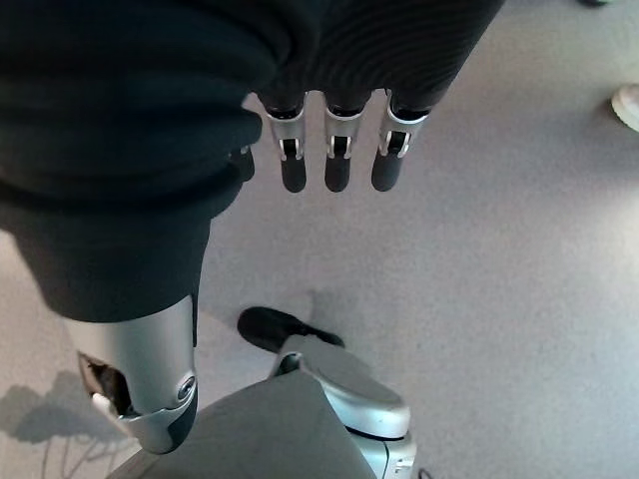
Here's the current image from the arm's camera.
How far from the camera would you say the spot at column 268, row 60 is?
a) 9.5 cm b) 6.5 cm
b) 6.5 cm

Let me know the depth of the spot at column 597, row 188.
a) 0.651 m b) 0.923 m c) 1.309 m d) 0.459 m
a) 0.651 m

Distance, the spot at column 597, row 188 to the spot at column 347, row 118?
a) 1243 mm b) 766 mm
b) 766 mm

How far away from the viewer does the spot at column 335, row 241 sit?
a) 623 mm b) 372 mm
a) 623 mm

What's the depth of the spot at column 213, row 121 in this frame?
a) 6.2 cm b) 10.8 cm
a) 6.2 cm

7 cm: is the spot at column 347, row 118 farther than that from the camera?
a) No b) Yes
b) Yes

